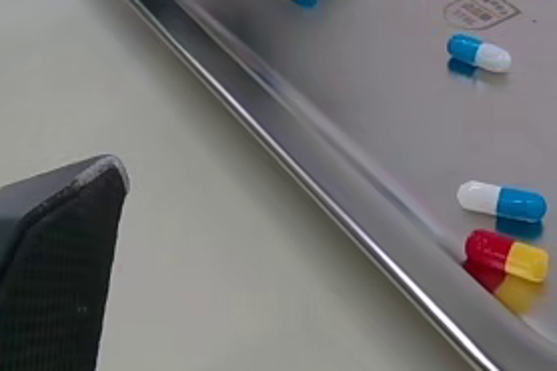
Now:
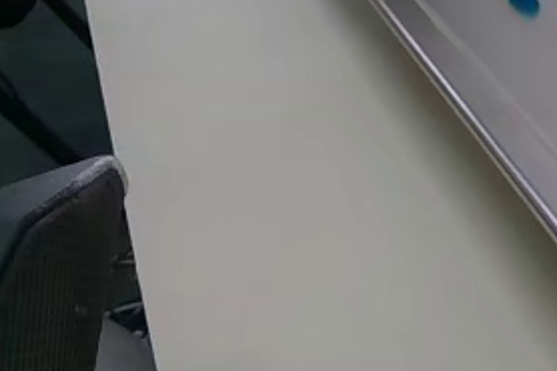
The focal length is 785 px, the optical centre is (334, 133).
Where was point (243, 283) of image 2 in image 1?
hidden
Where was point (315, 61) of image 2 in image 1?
[112, 89]
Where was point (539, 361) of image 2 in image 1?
[347, 327]
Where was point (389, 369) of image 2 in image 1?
[217, 366]
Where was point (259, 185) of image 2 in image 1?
hidden
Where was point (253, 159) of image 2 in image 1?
hidden
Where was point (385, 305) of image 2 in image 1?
[206, 309]
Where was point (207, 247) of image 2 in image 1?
hidden
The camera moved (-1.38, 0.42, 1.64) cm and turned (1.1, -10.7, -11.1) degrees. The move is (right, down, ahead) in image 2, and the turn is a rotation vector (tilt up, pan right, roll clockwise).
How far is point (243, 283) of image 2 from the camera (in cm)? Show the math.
Match in image 1: hidden, so can't triangulate
Estimated depth ≈ 17.2 cm
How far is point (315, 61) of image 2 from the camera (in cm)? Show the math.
Match in image 1: (112, 89)
Lens distortion: small
Without the rotation = (112, 89) rotated by (-1.1, 10.7, 11.1) degrees = (274, 79)
Shift in x = 274 − 315 = -41 px
Pixels from centre = 274 − 334 = -60 px
Depth = (focal length × move right − pixels from centre × move ahead) / shift = (785 × (-1.38) − (-60) × 1.64) / (-41) = (-1083.3 − (-98.4)) / (-41) = -984.9 / (-41) = 24.0 cm
